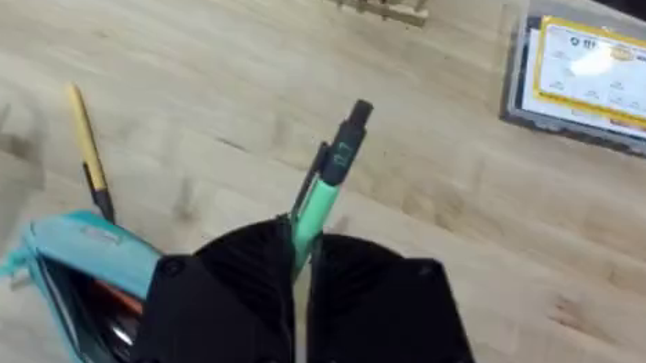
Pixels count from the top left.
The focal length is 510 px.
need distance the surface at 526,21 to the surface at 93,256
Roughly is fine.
roughly 47 centimeters
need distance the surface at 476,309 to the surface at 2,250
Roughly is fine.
roughly 45 centimeters
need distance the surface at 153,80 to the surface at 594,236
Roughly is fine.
roughly 48 centimeters
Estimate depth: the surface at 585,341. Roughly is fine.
roughly 51 centimeters
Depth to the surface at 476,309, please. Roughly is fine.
roughly 50 centimeters
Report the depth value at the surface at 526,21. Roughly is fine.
roughly 54 centimeters
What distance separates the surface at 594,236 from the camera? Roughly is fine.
roughly 53 centimeters
